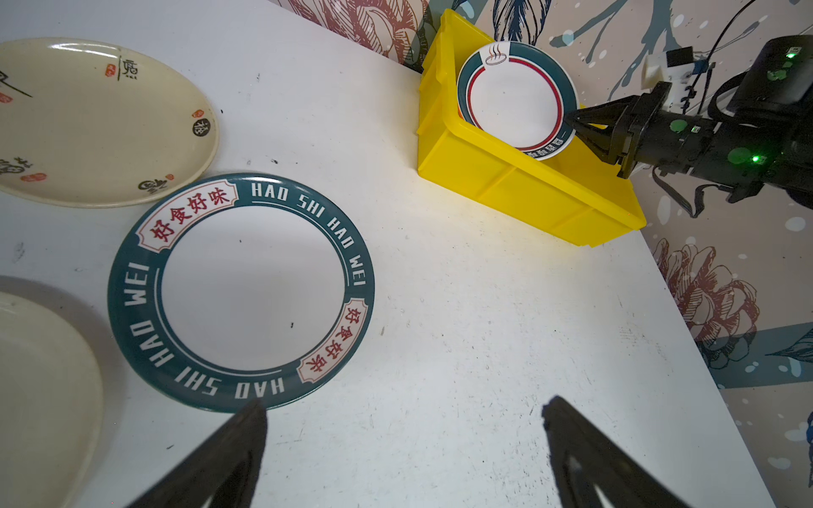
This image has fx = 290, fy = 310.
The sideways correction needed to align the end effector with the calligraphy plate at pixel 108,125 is 9.4 inches left.
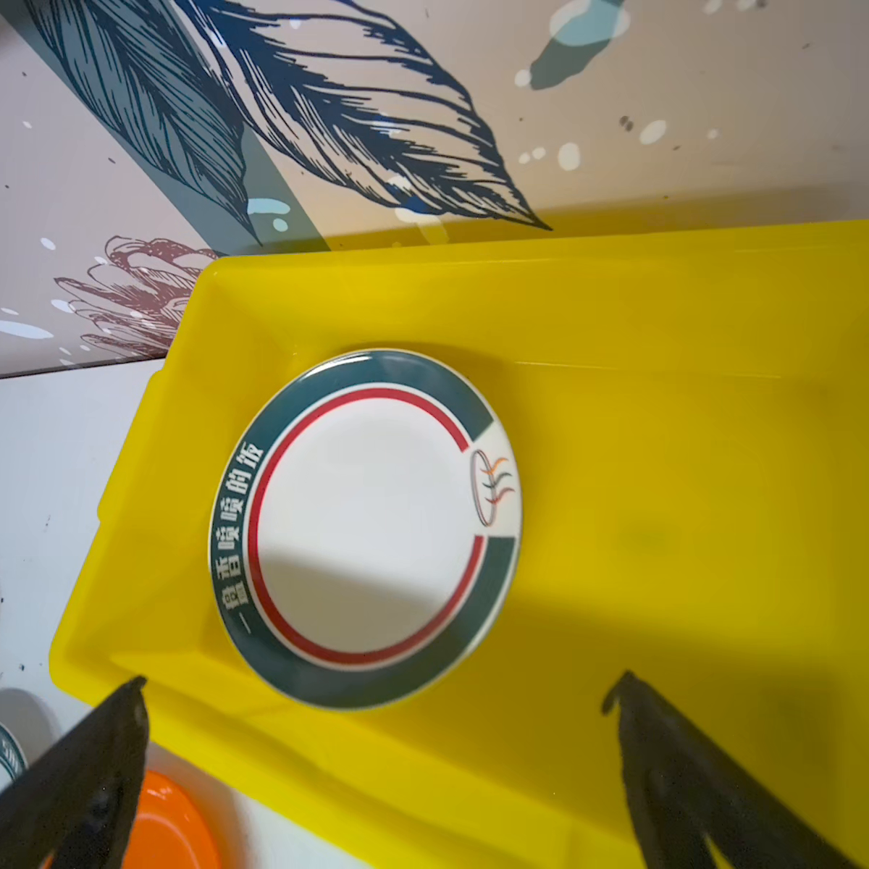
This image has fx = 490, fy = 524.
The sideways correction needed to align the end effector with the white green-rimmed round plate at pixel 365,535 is 0.5 inches left.
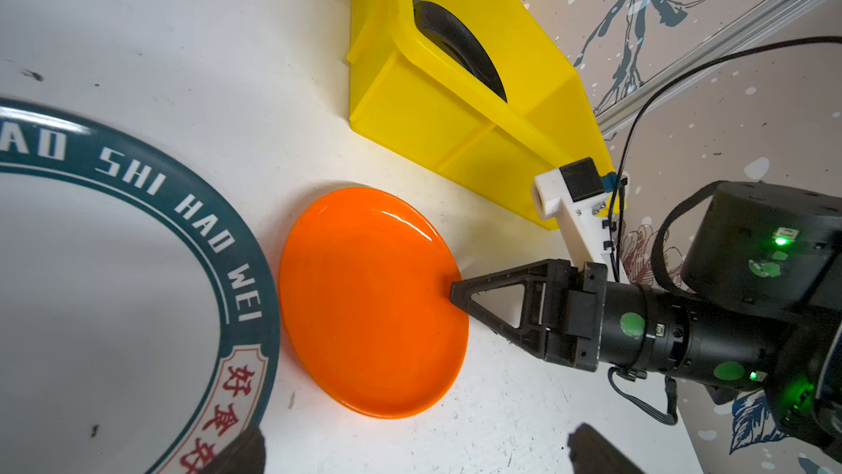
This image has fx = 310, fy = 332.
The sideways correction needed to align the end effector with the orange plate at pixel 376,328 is 1.1 inches left.
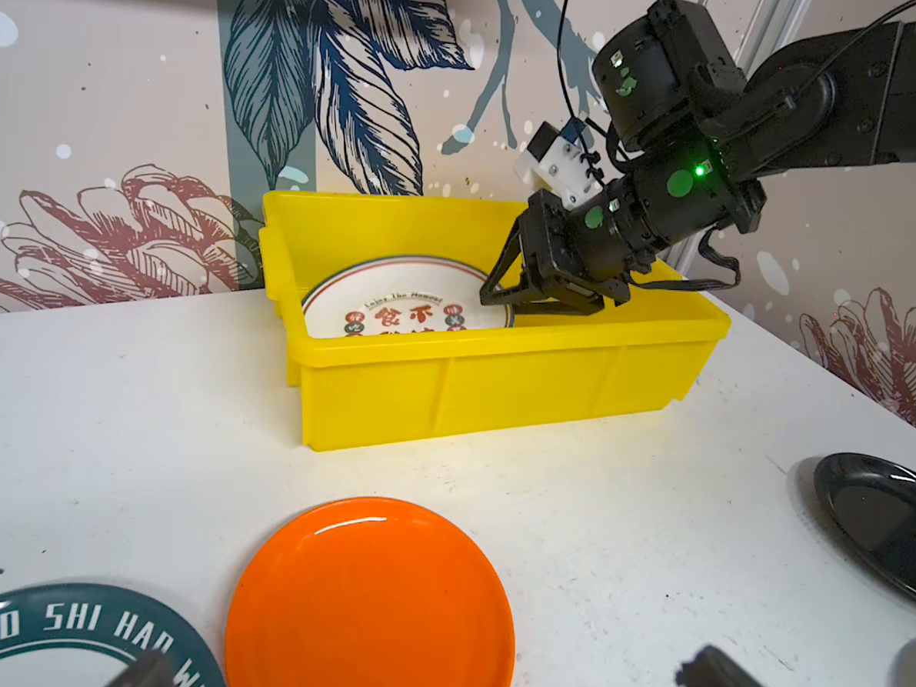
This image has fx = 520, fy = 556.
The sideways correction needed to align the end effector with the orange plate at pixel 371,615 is 1.2 inches left.
